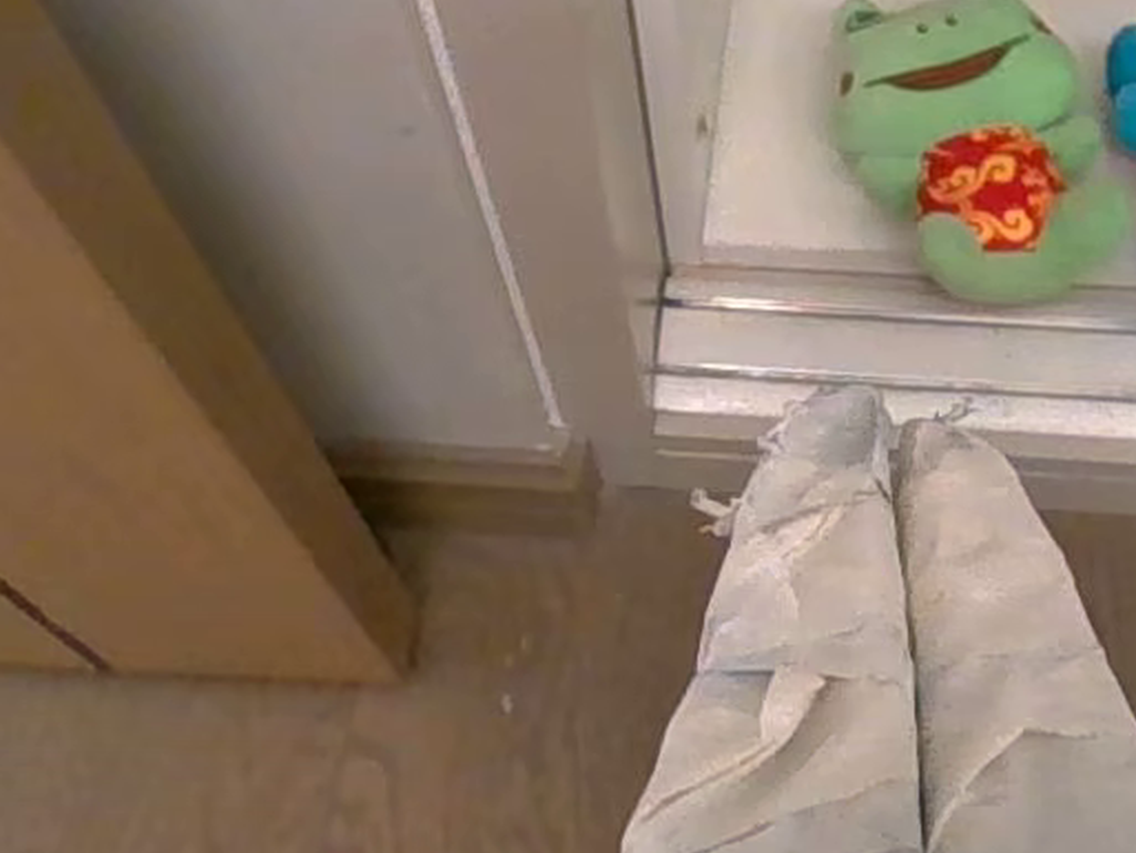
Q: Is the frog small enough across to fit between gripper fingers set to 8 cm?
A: No
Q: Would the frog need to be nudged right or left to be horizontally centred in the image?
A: Left
